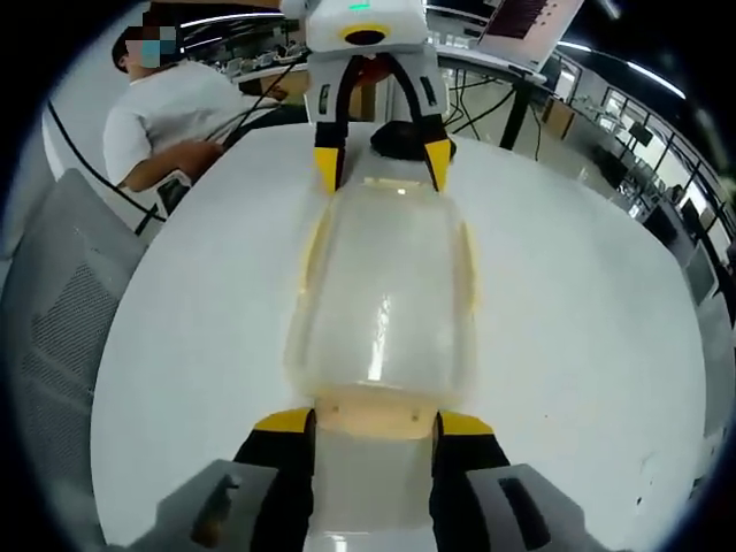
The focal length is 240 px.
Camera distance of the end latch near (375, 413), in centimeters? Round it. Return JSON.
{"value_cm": 11}
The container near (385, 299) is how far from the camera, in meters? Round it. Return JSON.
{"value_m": 0.15}
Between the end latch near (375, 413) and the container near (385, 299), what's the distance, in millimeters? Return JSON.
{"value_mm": 71}
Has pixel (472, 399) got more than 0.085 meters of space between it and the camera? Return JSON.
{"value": true}
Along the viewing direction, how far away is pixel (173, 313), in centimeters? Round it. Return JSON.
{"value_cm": 15}
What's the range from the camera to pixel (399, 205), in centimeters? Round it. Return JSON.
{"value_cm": 20}
